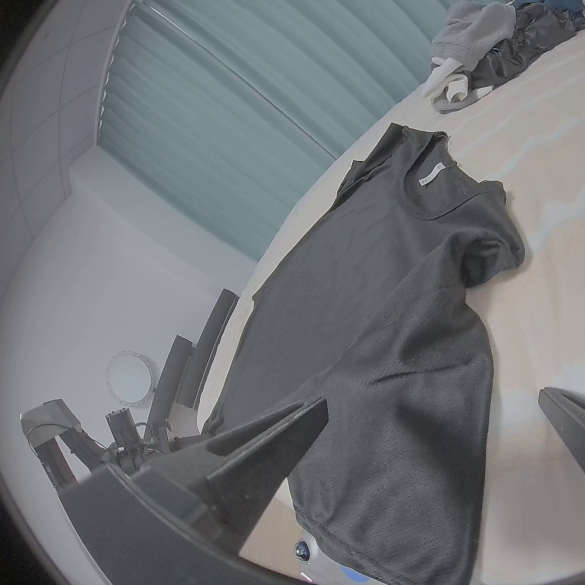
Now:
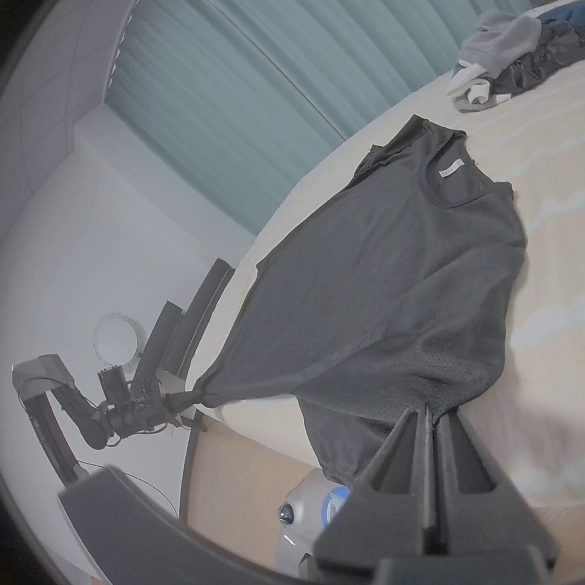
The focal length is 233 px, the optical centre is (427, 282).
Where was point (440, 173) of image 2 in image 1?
[420, 182]
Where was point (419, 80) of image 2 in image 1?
[402, 90]
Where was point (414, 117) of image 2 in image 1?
[392, 125]
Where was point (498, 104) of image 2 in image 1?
[480, 98]
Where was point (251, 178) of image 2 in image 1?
[248, 207]
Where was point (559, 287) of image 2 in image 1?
[577, 325]
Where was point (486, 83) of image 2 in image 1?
[463, 78]
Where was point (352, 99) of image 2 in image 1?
[338, 118]
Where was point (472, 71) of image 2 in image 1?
[446, 67]
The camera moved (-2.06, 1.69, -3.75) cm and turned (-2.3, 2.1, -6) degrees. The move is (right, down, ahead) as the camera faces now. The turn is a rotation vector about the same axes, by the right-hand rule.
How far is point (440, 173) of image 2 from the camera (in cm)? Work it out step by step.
Same point in image 1: (420, 182)
Lens distortion: small
With the camera's turn undone = (420, 182) rotated by (2.3, -2.1, 6) degrees = (422, 170)
Shift in x = 422 - 440 = -18 px
Pixels from centre = 422 - 427 = -5 px
Depth = (focal length · move right - pixels from centre · move ahead) / shift = (233 · (-2.06) - (-5) · (-3.75)) / (-18) = (-479.98 - 18.75) / (-18) = -498.73 / (-18) = 27.7 cm
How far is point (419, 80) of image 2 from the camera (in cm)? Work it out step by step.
Same point in image 1: (402, 90)
Lens distortion: too large to triangulate
Estimated depth ≈ 117.8 cm
